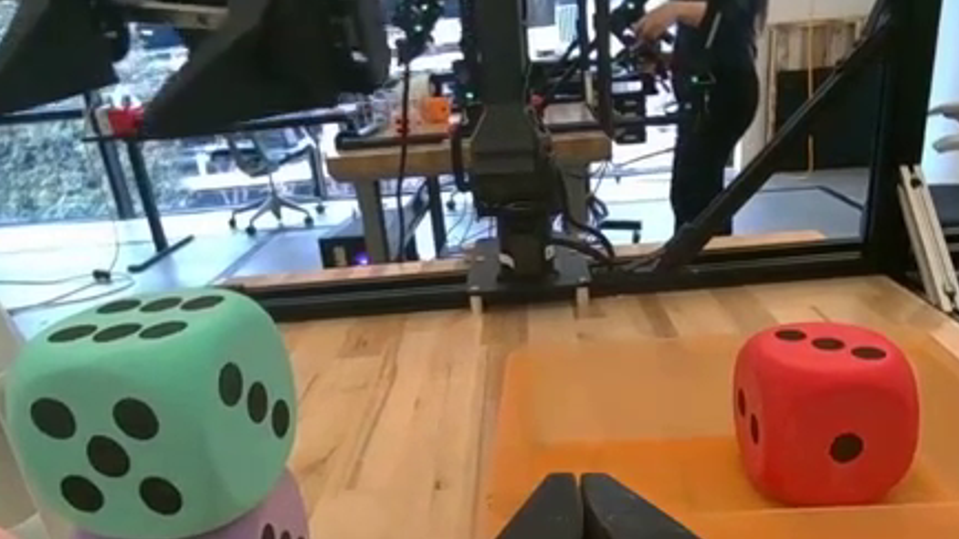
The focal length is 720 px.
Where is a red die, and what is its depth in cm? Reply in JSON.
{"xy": [820, 383], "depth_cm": 36.1}
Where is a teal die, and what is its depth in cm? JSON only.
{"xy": [149, 394], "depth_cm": 24.8}
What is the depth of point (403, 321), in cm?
71.8
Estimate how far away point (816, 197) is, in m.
3.79
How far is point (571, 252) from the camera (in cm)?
77.6
